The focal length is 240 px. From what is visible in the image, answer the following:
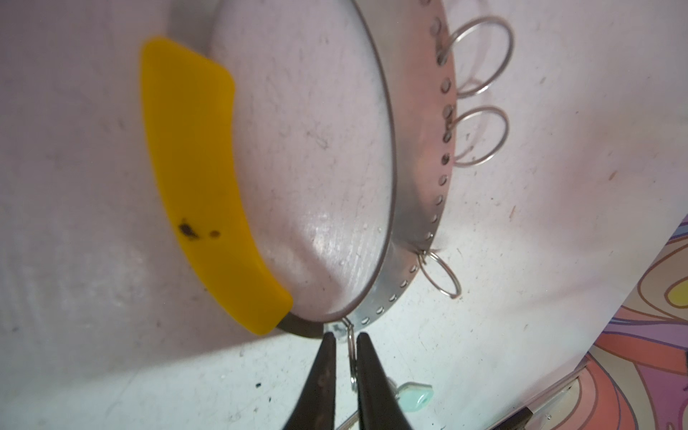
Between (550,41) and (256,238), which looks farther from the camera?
(550,41)

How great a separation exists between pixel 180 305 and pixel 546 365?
17.17 inches

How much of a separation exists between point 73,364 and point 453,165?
0.138 metres

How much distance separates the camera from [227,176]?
62 millimetres

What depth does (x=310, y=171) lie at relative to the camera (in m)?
0.074

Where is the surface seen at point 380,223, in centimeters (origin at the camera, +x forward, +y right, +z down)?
(9.5, 1.3, 0.5)

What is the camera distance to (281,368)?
103 millimetres

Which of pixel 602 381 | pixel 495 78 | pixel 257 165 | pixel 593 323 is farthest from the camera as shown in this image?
pixel 602 381

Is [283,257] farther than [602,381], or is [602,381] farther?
[602,381]

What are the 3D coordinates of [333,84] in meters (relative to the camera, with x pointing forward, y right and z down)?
(0.067, -0.004, -0.033)

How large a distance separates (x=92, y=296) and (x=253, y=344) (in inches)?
1.97

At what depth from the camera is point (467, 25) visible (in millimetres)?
78

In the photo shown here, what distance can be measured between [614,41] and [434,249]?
126 millimetres

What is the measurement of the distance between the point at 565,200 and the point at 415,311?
123 millimetres

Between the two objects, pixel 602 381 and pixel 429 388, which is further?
pixel 602 381

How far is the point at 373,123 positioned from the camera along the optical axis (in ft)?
0.254

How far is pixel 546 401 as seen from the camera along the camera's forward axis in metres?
0.422

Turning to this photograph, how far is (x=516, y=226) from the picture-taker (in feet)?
0.468

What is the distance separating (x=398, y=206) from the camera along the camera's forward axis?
95 millimetres

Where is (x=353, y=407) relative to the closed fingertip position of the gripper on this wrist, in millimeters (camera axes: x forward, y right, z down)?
(49, 5, 58)

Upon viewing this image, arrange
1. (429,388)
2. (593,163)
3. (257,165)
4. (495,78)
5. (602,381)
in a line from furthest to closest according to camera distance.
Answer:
(602,381) → (429,388) → (593,163) → (495,78) → (257,165)

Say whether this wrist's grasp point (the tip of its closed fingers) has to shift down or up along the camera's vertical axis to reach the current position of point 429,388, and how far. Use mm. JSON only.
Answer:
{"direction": "down", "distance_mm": 72}

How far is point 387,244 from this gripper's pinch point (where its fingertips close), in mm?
43

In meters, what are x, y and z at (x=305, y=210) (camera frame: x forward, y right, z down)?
(0.079, -0.013, 0.000)

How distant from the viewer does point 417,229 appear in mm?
106

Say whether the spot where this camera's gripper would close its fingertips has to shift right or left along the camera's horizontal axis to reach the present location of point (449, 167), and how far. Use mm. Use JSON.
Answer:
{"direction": "right", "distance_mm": 43}

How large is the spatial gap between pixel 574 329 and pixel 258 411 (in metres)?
0.396
